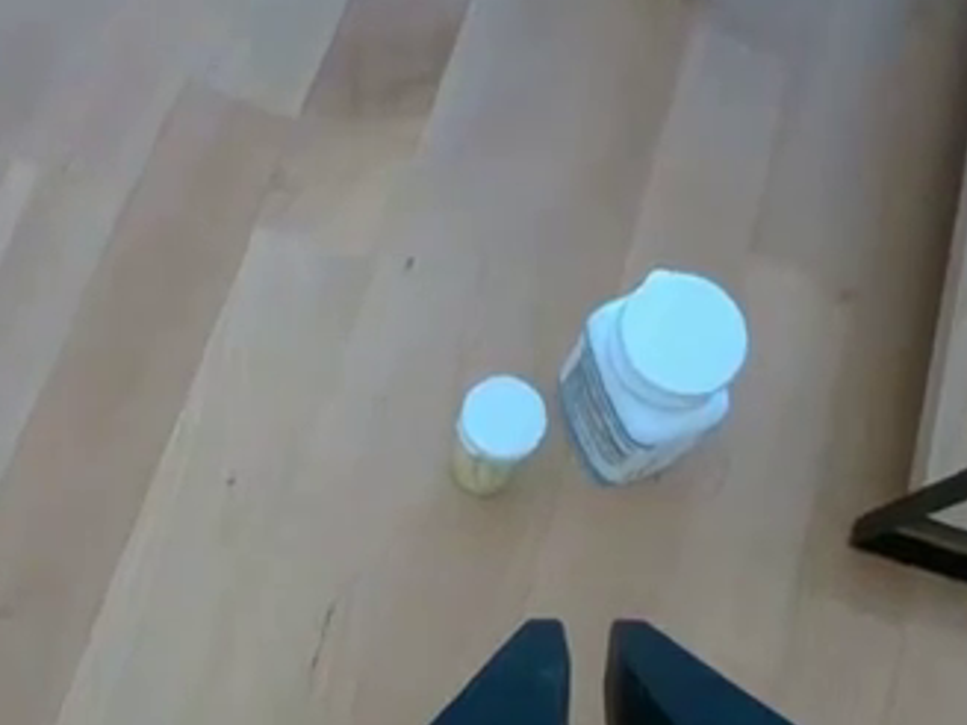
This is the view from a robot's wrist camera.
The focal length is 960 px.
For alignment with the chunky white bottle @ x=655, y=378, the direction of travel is right.
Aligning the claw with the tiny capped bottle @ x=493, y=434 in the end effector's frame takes 0.4 inches to the left and 0.9 inches down.
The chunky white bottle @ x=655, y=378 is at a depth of 11.1 inches.
